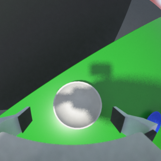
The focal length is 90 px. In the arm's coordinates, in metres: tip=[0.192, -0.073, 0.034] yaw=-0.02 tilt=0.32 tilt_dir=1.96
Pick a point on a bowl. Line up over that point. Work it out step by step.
Bowl: at (77, 105)
Spot straight below the gripper: (76, 107)
Gap right in the picture ~ 0.001 m
Gap up in the picture ~ 0.005 m
Picture right, in the arm's axes = (cos(yaw), sin(yaw)) = (cos(-0.02), sin(-0.02)) = (1.000, -0.020)
Picture up, in the arm's axes = (-sin(yaw), cos(yaw)) = (0.020, 1.000)
Move = gap right * picture right + gap up * picture up = 0.001 * (1.000, -0.020) + 0.005 * (0.020, 1.000) = (0.001, 0.005) m
Target = tip + move = (0.192, -0.073) + (0.001, 0.005) = (0.193, -0.068) m
Length of the move = sqrt(0.001**2 + 0.005**2) = 0.005 m
Lined up already (within 0.02 m)? 0.005 < 0.02, so yes
